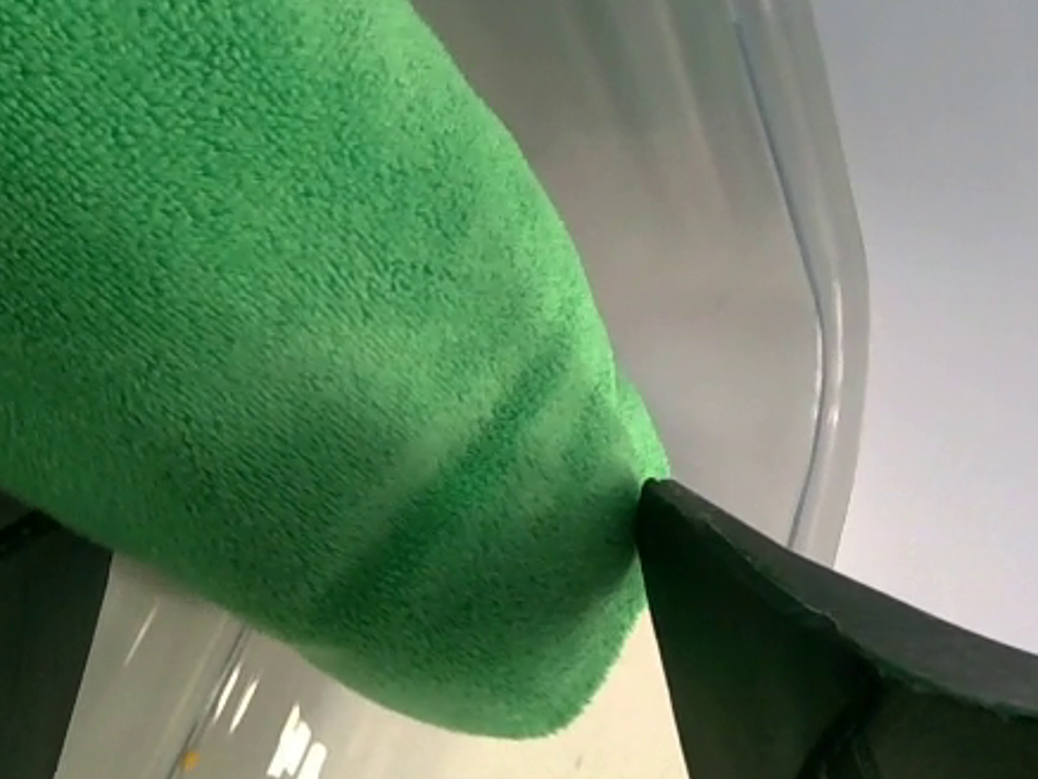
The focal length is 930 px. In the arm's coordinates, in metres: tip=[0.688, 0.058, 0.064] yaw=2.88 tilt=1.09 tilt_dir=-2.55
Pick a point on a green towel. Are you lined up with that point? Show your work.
Green towel: pixel (58, 96)
Where the gripper would land if lowered straight down: (377, 495)
Gap right in the image ≈ -0.065 m
Gap up in the image ≈ 0.052 m
Image right, in the arm's axes = (cos(yaw), sin(yaw)) = (cos(2.88), sin(2.88)) = (-0.966, 0.259)
Image up, in the arm's axes = (-sin(yaw), cos(yaw)) = (-0.259, -0.966)
Move = gap right * image right + gap up * image up = -0.065 * (-0.966, 0.259) + 0.052 * (-0.259, -0.966) = (0.049, -0.067) m
New position = tip + move = (0.688, 0.058) + (0.049, -0.067) = (0.737, -0.009) m
Distance to move = sqrt(0.049^2 + (-0.067)^2) = 0.083 m
Lined up (within 0.02 m)? 0.083 >= 0.02, so no
